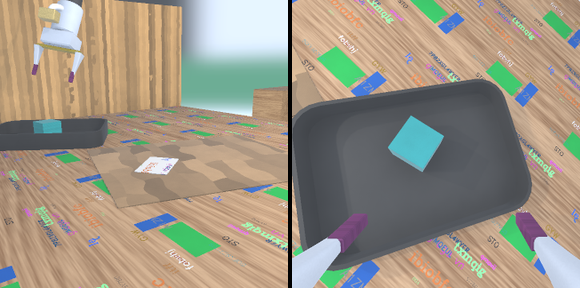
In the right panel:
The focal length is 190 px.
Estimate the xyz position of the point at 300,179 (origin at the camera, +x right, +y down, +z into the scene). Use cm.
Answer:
(-14.0, 3.8, 22.4)

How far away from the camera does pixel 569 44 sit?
0.336 m

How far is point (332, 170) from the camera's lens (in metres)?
0.254

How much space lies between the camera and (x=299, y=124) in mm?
238

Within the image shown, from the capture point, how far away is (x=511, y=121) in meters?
0.254

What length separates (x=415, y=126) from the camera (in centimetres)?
22.8

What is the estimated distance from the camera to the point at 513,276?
0.799 ft

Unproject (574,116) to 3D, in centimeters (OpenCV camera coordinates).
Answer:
(23.5, -4.7, 30.3)

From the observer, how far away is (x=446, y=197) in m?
0.256

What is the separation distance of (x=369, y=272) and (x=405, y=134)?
0.539 feet

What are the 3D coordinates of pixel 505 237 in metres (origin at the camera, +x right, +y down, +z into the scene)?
(0.095, 0.127, 0.253)

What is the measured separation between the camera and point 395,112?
27.7cm

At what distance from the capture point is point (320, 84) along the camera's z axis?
11.02 inches

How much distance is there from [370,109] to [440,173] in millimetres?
128
